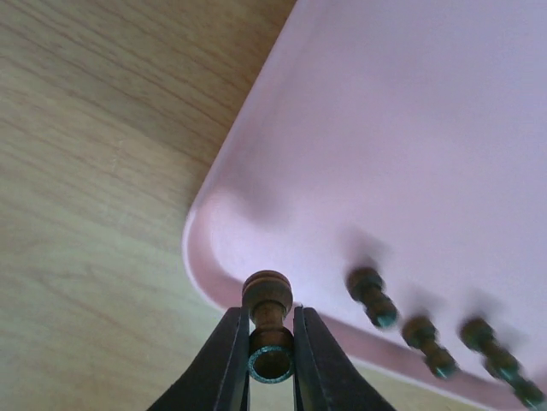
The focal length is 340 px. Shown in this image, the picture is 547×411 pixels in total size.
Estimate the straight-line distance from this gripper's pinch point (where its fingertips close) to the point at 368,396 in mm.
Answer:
46

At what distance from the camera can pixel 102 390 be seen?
6.33 inches

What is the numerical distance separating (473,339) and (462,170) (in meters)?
0.09

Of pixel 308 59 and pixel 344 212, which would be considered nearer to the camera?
pixel 308 59

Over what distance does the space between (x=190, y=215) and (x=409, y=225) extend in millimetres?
91

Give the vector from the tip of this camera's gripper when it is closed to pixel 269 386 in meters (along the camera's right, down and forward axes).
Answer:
(-0.001, 0.058, 0.076)

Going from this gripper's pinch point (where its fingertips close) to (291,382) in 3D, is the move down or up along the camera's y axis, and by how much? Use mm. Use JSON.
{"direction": "down", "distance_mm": 56}

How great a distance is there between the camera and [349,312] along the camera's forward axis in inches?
6.13

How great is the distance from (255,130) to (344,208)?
0.05 meters

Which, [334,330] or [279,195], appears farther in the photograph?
[334,330]

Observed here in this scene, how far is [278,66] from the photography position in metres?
0.11

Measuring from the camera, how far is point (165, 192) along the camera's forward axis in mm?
128

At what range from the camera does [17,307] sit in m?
0.14

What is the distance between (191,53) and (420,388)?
0.659 feet

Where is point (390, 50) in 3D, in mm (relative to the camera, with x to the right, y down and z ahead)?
(41, -54, 115)

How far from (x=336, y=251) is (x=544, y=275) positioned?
0.11 m

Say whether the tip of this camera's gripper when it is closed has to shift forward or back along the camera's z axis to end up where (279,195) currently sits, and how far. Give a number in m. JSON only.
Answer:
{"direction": "forward", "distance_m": 0.035}

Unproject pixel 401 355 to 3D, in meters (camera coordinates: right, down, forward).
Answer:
(0.065, 0.073, 0.164)

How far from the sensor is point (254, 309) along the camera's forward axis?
0.10 metres

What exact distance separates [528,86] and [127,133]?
0.15 metres

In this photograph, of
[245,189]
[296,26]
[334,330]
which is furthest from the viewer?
[334,330]

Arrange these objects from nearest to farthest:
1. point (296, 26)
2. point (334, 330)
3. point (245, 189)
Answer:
point (296, 26) → point (245, 189) → point (334, 330)

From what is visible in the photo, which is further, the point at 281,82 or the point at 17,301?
the point at 17,301

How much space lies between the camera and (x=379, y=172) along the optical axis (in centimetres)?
13.1

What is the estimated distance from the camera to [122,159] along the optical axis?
0.399ft

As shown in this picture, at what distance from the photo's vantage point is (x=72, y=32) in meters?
0.10

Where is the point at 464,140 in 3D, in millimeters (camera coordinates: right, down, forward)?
(76, -26, 130)
